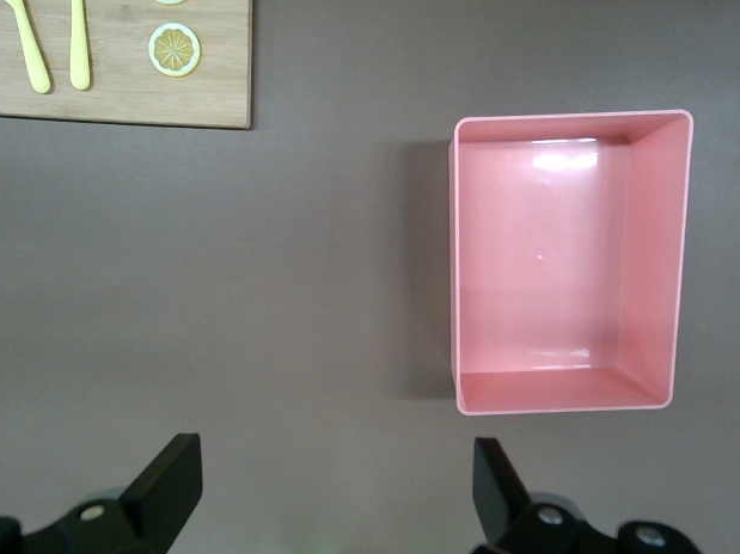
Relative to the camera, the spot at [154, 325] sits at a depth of 61 centimetres.
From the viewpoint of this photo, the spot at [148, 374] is 62 centimetres away.
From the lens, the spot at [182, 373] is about 62 centimetres away.
